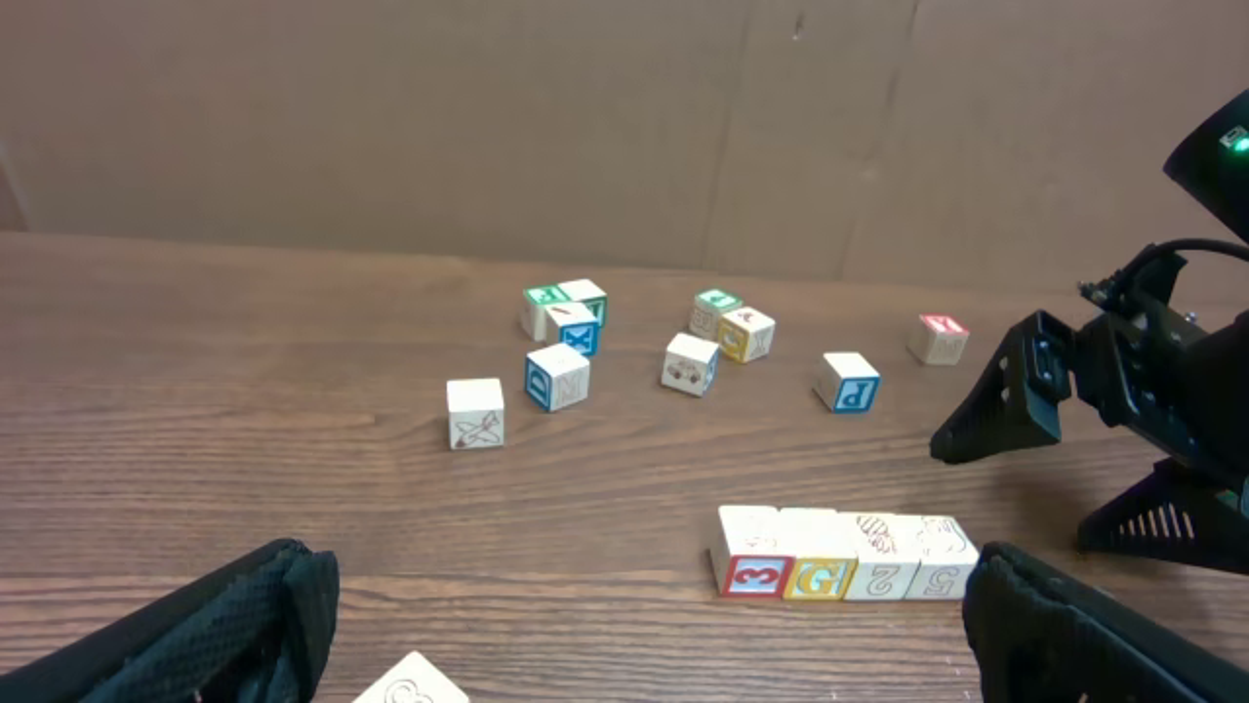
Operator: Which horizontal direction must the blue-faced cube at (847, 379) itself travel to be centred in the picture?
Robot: left
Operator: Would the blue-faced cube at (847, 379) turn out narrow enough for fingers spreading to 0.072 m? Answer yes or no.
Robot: yes
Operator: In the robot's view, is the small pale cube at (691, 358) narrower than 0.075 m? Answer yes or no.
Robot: yes
